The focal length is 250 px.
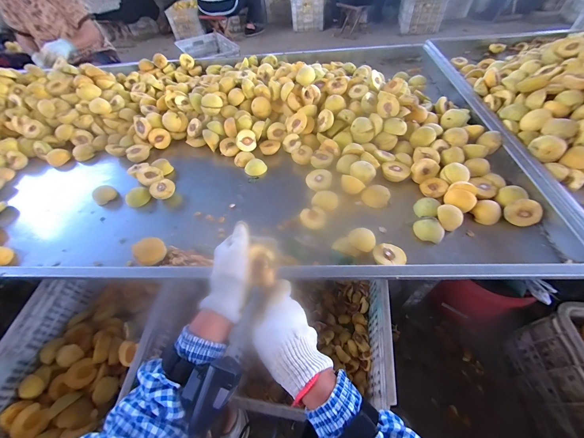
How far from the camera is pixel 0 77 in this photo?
0.831 meters

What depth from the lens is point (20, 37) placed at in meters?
1.275

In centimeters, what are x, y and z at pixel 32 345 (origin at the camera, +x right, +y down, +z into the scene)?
(-64.6, 31.6, 61.6)

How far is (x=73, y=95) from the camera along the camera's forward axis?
862 mm

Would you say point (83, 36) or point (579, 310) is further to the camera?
point (83, 36)

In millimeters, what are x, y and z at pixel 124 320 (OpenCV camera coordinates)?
(-479, 291, 707)

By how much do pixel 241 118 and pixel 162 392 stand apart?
70.4 centimetres

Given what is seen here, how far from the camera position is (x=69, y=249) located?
0.581 meters

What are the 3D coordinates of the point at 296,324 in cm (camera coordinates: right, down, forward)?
(0.6, 13.0, 30.4)

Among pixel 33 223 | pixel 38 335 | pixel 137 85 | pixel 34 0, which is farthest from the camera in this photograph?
pixel 34 0

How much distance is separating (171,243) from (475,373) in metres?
0.915

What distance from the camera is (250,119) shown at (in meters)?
0.781

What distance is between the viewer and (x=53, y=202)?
2.558 feet

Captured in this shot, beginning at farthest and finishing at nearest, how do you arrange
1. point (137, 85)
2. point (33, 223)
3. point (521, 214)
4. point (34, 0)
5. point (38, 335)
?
point (34, 0) → point (137, 85) → point (33, 223) → point (38, 335) → point (521, 214)

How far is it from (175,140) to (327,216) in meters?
0.596

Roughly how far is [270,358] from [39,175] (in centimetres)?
96.3

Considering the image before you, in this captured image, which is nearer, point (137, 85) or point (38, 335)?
point (38, 335)

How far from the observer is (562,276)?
0.415m

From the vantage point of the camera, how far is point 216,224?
0.596 metres

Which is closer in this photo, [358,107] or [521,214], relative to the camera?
[521,214]

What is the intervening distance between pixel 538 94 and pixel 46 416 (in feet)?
4.726

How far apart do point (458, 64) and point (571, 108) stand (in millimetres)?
490

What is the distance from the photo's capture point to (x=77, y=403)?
58.1 centimetres
